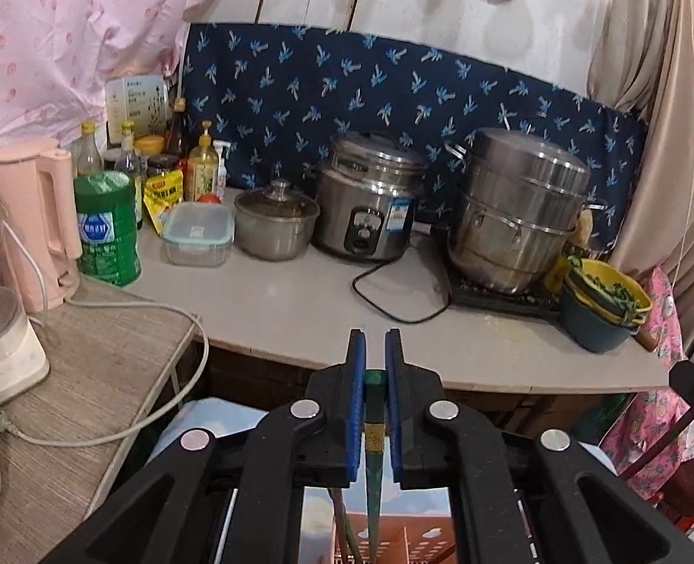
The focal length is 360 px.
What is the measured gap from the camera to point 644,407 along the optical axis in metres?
0.676

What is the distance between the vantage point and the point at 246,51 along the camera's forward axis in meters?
0.814

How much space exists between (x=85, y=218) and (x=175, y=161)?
0.333m

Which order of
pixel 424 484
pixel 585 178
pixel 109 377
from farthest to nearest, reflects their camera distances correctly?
1. pixel 585 178
2. pixel 109 377
3. pixel 424 484

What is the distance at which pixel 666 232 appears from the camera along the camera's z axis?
796mm

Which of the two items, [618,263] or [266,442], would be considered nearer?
[266,442]

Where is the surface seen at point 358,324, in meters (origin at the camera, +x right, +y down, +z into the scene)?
(0.020, 0.075, 0.632)

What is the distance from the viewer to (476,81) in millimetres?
806

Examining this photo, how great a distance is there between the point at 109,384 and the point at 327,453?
0.428 m

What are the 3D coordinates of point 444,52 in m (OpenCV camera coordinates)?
(0.249, -0.595, 0.774)

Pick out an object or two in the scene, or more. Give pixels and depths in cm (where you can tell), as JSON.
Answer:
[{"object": "counter", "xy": [316, 310], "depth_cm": 64.2}, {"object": "steamer pot", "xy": [520, 210], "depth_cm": 62.0}, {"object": "small pot", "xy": [274, 222], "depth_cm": 70.2}, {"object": "cord", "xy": [140, 426]}, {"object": "rice cooker", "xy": [369, 199], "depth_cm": 72.3}, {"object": "green chopstick", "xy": [374, 456]}]

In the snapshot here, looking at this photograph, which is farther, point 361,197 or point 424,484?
point 361,197

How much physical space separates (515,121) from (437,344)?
2.222ft

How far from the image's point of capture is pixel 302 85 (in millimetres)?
860

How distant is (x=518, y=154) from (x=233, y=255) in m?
0.612

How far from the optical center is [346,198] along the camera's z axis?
735 millimetres

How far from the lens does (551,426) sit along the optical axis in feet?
2.602

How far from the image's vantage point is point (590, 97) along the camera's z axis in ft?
2.851
